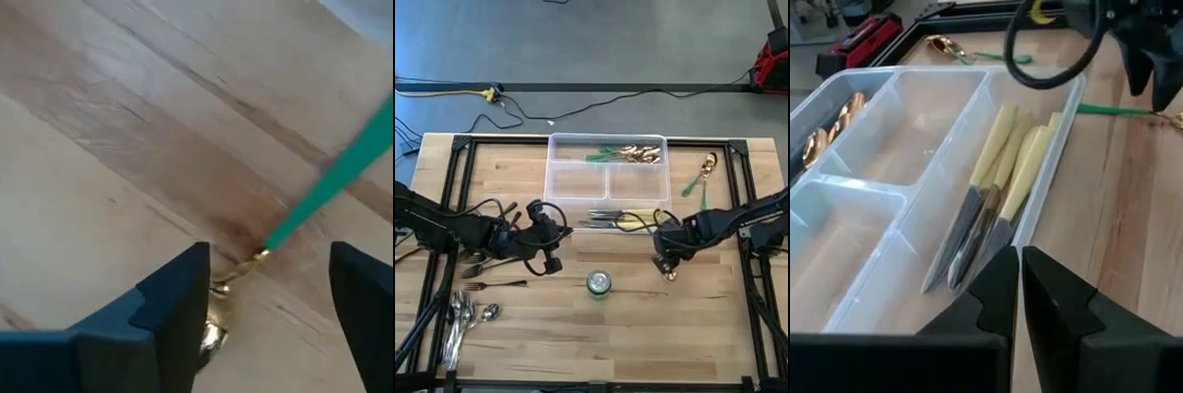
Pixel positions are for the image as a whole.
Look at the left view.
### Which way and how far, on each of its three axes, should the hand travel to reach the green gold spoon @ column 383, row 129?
37 millimetres to the right, 36 millimetres up, 20 millimetres forward

